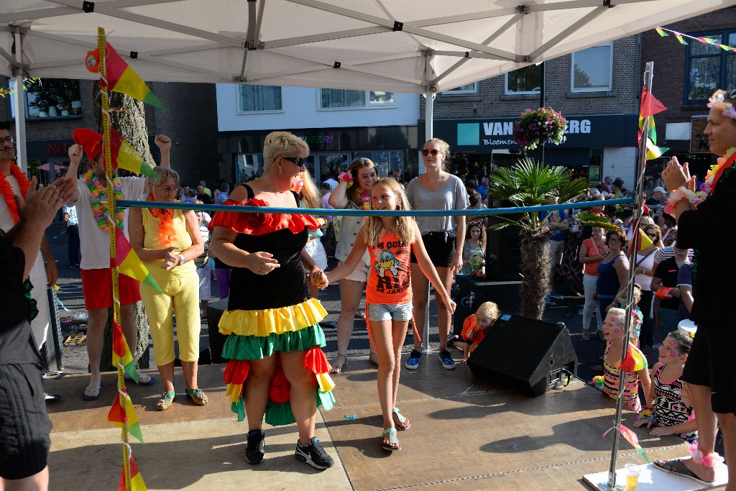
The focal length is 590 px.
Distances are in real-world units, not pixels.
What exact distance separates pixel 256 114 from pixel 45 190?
20.3 meters

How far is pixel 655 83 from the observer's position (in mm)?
20500

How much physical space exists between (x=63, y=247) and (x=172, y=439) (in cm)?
1545

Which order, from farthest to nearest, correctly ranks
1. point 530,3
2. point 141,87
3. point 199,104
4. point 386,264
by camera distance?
point 199,104 → point 530,3 → point 386,264 → point 141,87

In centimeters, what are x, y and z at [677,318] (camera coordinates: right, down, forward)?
(325, 77, 618)

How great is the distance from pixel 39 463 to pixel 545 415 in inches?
120

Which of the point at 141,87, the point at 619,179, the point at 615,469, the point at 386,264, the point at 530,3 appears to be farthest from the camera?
the point at 619,179

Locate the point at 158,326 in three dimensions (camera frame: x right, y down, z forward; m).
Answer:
(-1.43, 0.55, 4.01)

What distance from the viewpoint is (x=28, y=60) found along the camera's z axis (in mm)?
4816

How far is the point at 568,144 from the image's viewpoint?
20.6 metres

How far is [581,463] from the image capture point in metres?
3.38

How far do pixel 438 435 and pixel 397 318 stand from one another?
31.5 inches

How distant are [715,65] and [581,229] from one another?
14533mm

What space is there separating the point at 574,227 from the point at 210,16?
6.89 metres

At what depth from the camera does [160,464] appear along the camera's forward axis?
3.30 metres

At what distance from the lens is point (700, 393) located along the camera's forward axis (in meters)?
2.95

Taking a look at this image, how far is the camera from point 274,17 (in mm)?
4691

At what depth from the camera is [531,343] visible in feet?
14.9

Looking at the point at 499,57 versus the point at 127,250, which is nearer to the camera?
the point at 127,250

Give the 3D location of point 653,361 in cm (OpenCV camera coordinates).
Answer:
(309, 125, 636)

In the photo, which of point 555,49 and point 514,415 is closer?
point 514,415

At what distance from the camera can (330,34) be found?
4781mm

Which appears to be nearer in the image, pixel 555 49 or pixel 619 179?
pixel 555 49
